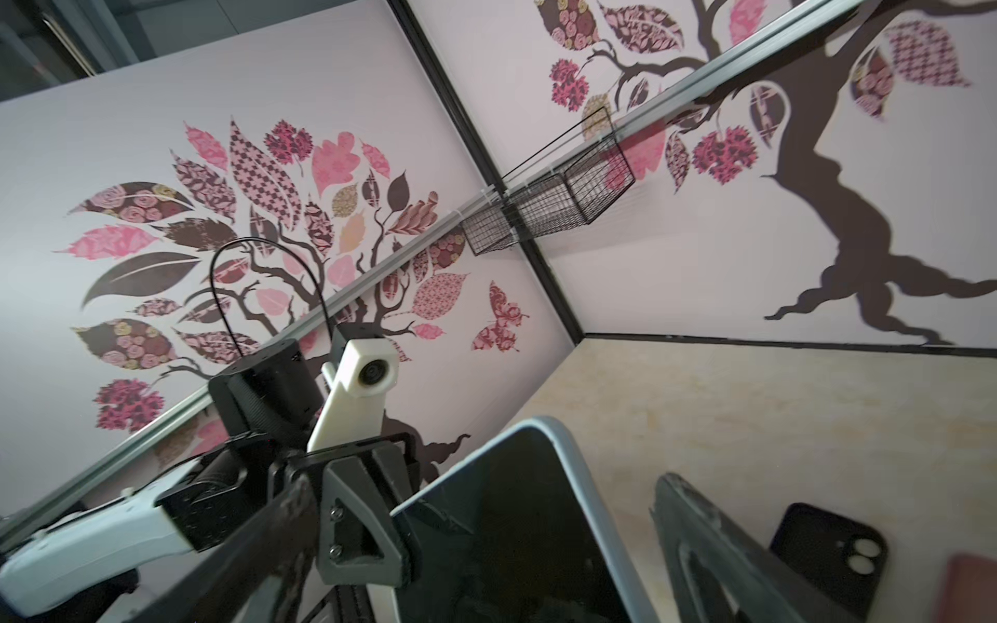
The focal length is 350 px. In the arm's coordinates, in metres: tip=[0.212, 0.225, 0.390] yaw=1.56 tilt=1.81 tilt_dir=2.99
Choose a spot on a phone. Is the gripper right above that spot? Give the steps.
Phone: at (510, 530)
Spot straight below the gripper: below the picture
Offset right in the picture ≈ -0.009 m
Offset up in the picture ≈ 0.030 m
Picture right, in the arm's axes = (cos(yaw), sin(yaw)) = (cos(1.56), sin(1.56)) = (0.011, 1.000)
Picture up, in the arm's axes = (-sin(yaw), cos(yaw)) = (-1.000, 0.011)
Move = offset right × picture right + offset up × picture up = -0.009 × (0.011, 1.000) + 0.030 × (-1.000, 0.011) = (-0.030, -0.009) m
New position = tip + move = (0.212, 0.225) + (-0.030, -0.009) = (0.182, 0.216) m
Distance to move = √((-0.030)² + (-0.009)²) = 0.031 m
Lined up (within 0.02 m)? 0.031 ≥ 0.02, so no
